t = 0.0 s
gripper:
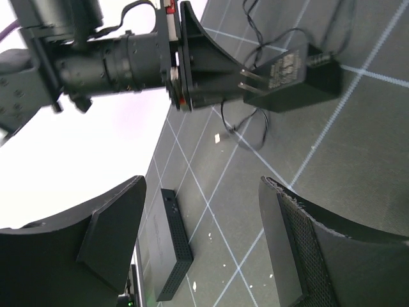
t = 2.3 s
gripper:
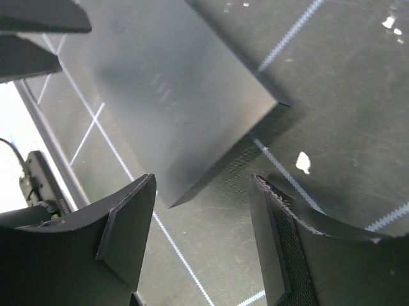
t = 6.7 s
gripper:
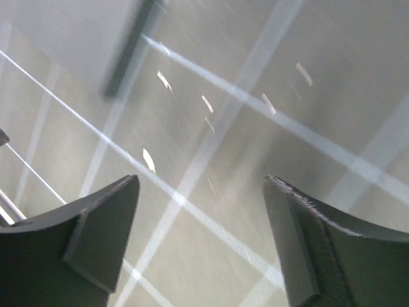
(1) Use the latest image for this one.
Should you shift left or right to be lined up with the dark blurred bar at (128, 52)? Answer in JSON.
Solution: {"answer": "left"}
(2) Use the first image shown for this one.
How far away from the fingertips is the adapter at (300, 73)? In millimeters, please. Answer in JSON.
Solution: {"answer_mm": 120}
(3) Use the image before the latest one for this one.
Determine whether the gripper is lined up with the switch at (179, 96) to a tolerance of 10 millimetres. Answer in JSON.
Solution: {"answer": false}
